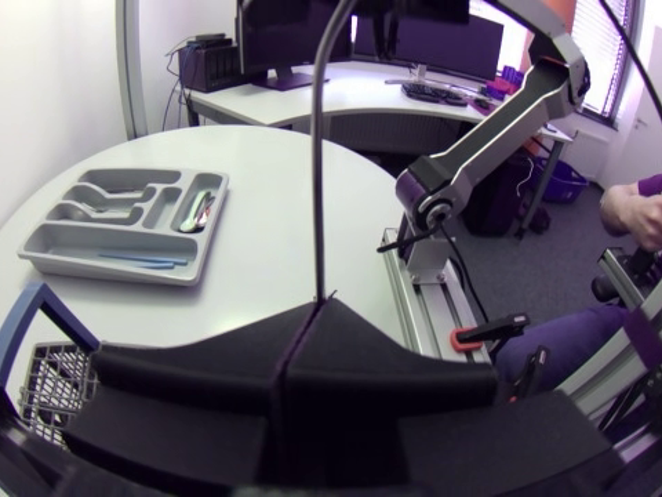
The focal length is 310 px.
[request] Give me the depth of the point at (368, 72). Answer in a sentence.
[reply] The point at (368, 72) lies at roughly 171 cm from the camera.
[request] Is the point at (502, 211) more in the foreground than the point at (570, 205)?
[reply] yes
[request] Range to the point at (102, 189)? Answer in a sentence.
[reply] The estimated depth of the point at (102, 189) from the camera is 55 cm.
